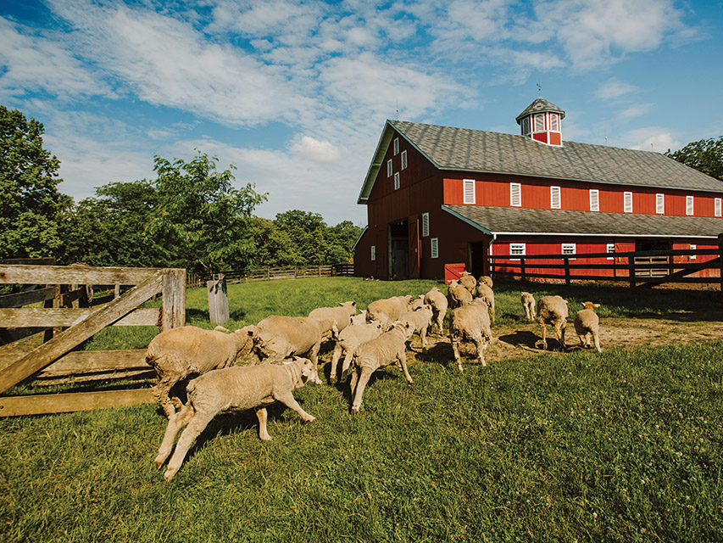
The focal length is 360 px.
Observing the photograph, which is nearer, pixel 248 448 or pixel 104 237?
pixel 248 448

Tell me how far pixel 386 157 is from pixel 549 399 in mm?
29946

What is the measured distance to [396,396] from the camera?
5.16 m

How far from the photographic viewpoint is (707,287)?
1712 cm

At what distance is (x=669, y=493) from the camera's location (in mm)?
2904

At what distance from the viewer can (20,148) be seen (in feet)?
108

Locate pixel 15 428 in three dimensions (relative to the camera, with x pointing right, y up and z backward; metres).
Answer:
(-4.10, -1.87, -4.46)

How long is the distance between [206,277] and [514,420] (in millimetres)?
11420

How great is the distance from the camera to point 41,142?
1347 inches

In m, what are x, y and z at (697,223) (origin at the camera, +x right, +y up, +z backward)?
(28.68, 4.08, -30.12)

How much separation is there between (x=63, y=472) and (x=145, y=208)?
216 feet

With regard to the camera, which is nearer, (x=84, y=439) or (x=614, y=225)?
(x=84, y=439)

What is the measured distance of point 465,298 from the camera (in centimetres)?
970

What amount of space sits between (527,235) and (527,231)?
0.52 metres

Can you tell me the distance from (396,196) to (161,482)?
94.4 ft

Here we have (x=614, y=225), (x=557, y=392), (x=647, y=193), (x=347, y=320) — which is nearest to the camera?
(x=557, y=392)

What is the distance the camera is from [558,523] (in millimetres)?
2764

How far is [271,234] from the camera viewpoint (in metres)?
59.8

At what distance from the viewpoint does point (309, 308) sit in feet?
42.7

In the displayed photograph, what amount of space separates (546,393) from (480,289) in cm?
610

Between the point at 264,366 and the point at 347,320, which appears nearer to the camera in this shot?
the point at 264,366

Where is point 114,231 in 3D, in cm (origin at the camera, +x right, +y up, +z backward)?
(-2774, 454, -4199)

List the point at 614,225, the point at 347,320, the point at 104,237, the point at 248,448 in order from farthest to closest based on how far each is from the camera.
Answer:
1. the point at 104,237
2. the point at 614,225
3. the point at 347,320
4. the point at 248,448
